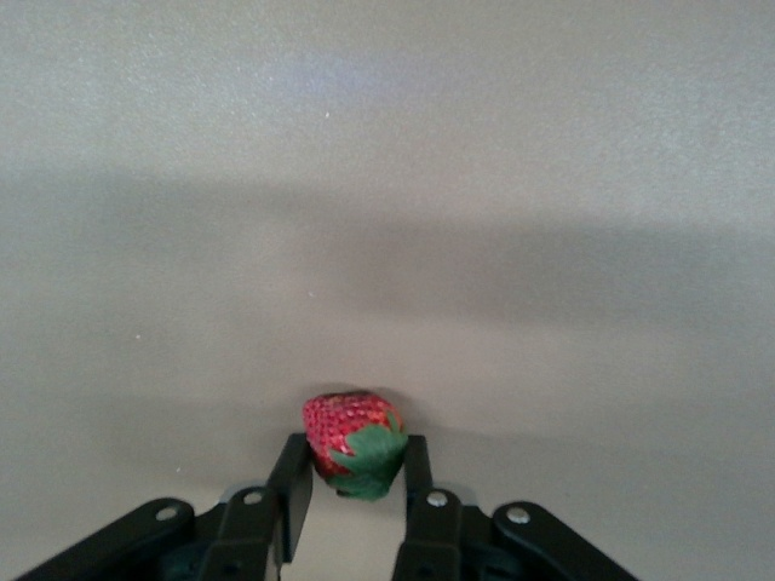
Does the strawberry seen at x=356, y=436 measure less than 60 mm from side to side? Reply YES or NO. YES
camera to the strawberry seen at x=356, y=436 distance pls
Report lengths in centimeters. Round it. 14
